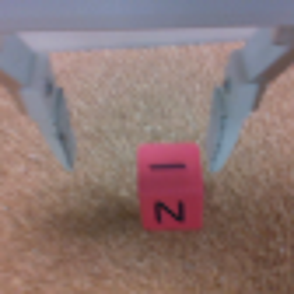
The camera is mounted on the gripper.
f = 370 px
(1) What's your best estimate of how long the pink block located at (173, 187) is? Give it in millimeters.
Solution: 48 mm
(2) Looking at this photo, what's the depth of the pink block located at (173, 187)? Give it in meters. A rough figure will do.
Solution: 0.20 m
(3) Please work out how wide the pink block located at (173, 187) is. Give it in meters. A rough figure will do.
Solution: 0.03 m
